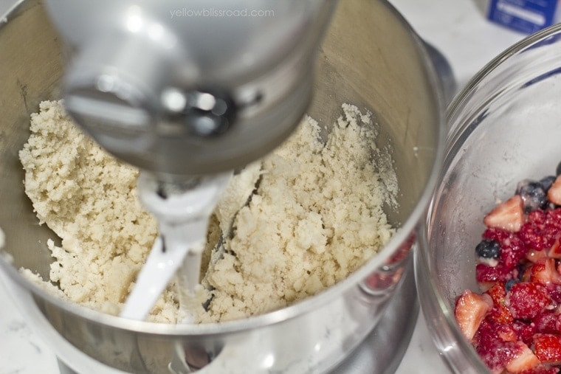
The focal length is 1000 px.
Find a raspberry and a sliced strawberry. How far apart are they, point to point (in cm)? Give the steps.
Raspberry: at (528, 300), depth: about 52.2 cm
Sliced strawberry: at (471, 311), depth: about 50.9 cm
Gap in the image plane: about 3.2 cm
Depth gap = 52.2 - 50.9 = 1.3 cm
Distance = sqrt(gap in the image plane^2 + depth gap^2) = sqrt(3.2^2 + 1.3^2) = 3.5 cm
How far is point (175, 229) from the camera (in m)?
0.40
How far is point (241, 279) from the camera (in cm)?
49.0
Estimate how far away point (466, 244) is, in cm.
54.5
